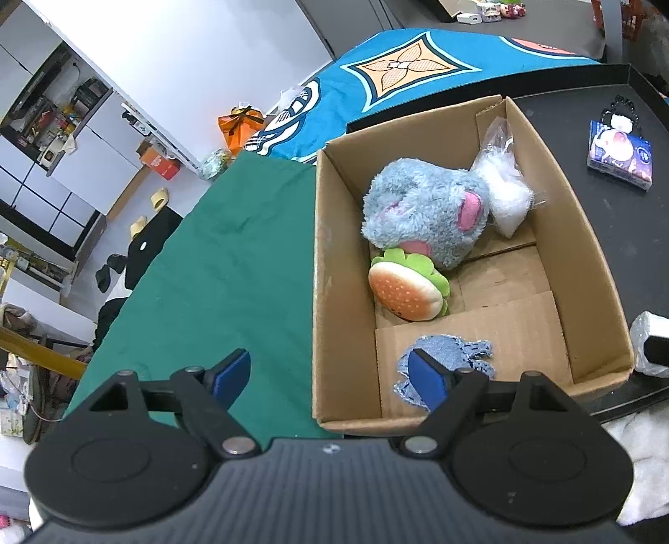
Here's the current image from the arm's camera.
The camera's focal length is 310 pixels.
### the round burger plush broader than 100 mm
No

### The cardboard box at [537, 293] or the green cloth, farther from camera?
The green cloth

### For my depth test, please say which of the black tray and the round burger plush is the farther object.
The black tray

